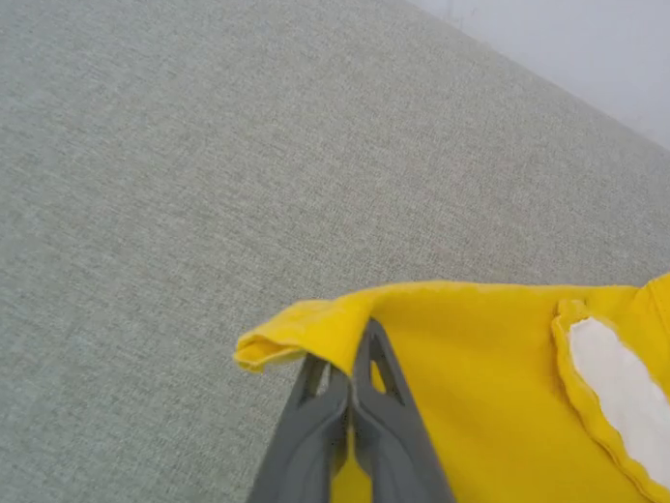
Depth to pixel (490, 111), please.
It's 29.4 centimetres away.
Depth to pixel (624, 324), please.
It's 20.9 centimetres away.
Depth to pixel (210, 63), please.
It's 24.8 centimetres away.
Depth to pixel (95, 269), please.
It's 17.5 centimetres away.
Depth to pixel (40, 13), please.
It's 24.3 centimetres away.
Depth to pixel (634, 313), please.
It's 21.3 centimetres away.
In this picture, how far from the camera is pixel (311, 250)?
It's about 19.8 centimetres away.
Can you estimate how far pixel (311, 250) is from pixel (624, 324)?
approx 14.6 centimetres
